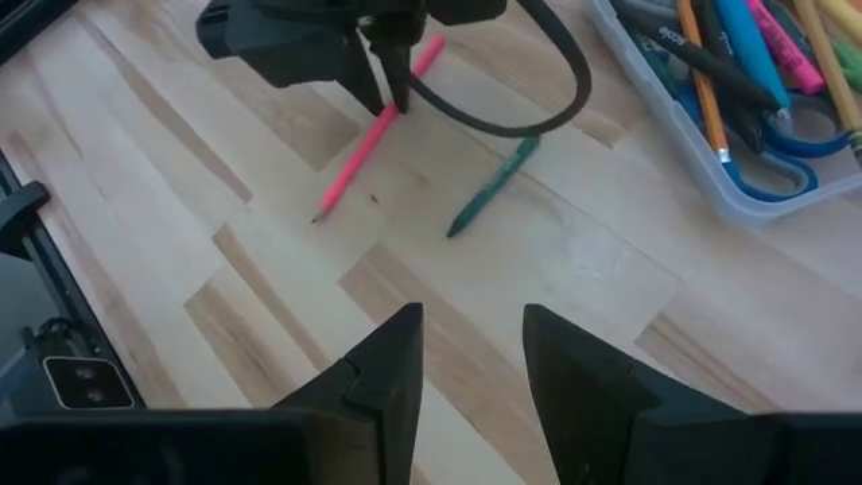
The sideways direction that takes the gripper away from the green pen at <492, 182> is left.
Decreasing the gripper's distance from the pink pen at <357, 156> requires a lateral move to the left.
